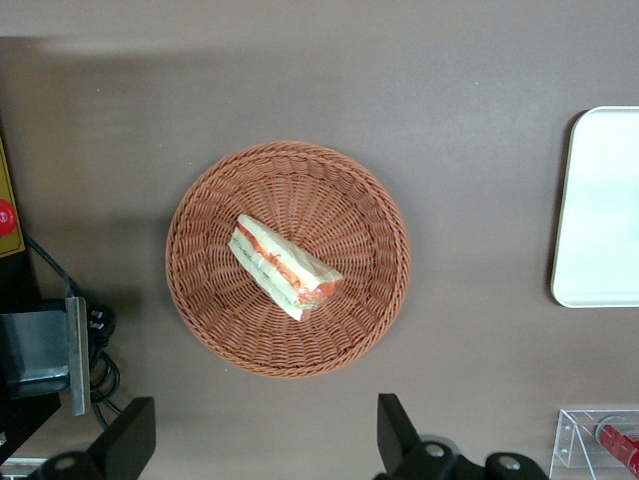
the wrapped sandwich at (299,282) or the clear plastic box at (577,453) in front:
the wrapped sandwich
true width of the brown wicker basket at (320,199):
28.7 centimeters
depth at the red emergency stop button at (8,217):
46.0 centimeters
